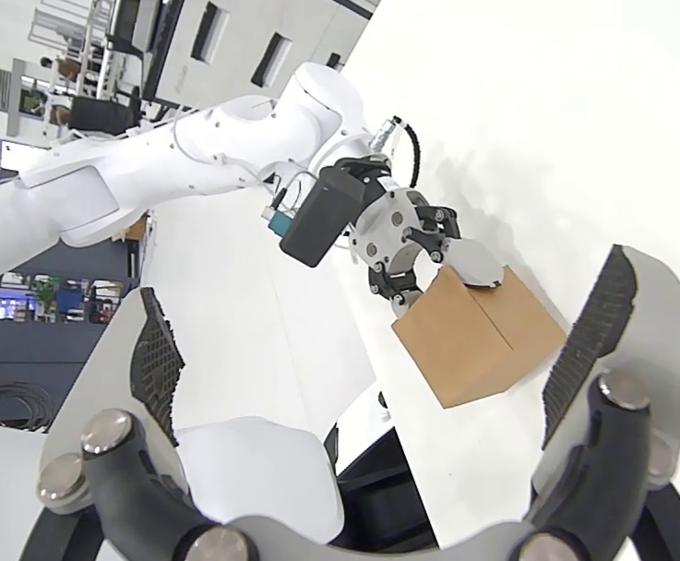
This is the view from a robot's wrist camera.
Q1. Quick one: the point at (203, 415) or the carton located at (479, 346), which is farther out from the camera?
A1. The point at (203, 415)

Q2. Quick one: the point at (338, 492) or the point at (364, 461), which is farther out from the camera?
A2. The point at (364, 461)

Q3. Quick one: the point at (488, 132) or the point at (454, 304), which is farther out from the camera?
A3. The point at (488, 132)

Q4. Quick one: the point at (245, 489) or the point at (583, 54), which is farther out from the camera?
A4. The point at (245, 489)

Q5. How far does the point at (338, 492) sit from the carton located at (479, 346)?
A5. Approx. 35.9 cm

